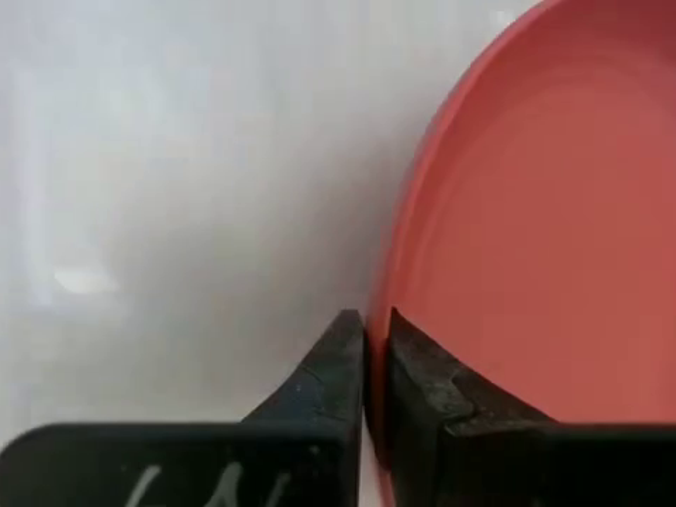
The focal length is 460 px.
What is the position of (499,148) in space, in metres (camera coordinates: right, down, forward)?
(0.044, -0.029, 0.126)

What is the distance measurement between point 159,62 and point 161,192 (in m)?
0.04

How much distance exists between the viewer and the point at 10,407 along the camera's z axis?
0.369 ft

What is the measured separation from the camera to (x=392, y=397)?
8.1 cm

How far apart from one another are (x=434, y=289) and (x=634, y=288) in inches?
3.27

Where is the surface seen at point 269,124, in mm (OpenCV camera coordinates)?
(-21, -40, 141)

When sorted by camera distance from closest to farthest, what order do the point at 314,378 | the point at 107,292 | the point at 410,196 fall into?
the point at 314,378
the point at 410,196
the point at 107,292

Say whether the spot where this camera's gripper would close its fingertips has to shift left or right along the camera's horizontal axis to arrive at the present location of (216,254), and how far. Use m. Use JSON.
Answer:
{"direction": "left", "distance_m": 0.043}

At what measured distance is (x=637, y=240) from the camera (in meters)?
0.15

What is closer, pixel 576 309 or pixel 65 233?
pixel 65 233

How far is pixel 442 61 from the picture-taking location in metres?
0.17

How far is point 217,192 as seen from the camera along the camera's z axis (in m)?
0.13

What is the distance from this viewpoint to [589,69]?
13.6 cm

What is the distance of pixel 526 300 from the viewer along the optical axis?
135 mm

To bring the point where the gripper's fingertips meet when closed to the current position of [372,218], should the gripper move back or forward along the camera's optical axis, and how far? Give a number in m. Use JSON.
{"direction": "forward", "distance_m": 0.042}

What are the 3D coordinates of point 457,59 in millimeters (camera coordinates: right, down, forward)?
(43, -70, 167)

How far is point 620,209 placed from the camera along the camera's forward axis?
148 millimetres

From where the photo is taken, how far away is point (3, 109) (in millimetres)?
116

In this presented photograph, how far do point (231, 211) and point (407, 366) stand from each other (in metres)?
0.08

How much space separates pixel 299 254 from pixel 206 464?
0.11 m

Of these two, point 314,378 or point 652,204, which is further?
point 652,204

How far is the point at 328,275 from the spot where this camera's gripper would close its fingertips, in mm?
39

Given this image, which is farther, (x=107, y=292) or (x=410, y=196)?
(x=107, y=292)

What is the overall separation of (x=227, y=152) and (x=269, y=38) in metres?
0.04

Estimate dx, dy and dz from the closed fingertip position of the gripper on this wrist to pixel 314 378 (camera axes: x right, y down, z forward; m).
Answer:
(-0.011, -0.001, -0.039)

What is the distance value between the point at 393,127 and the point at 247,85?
0.166ft

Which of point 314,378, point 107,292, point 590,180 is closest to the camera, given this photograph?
point 314,378
